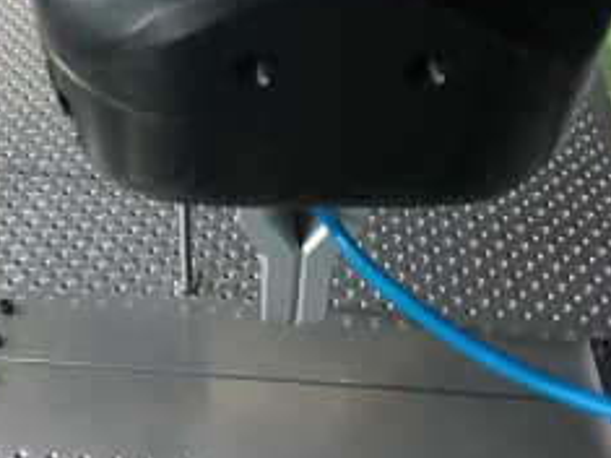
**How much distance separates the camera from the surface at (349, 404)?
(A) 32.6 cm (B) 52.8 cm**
B

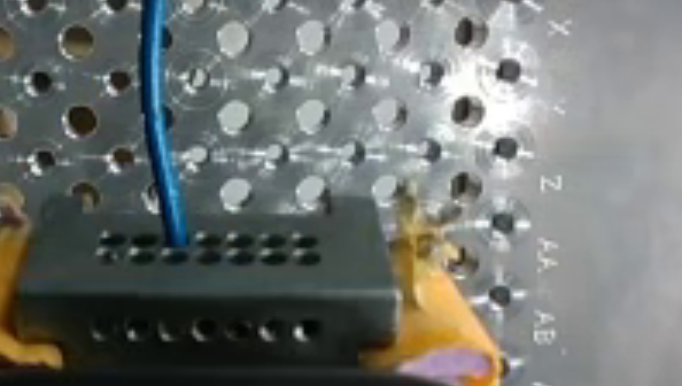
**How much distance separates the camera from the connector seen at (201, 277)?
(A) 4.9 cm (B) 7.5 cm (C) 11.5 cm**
C

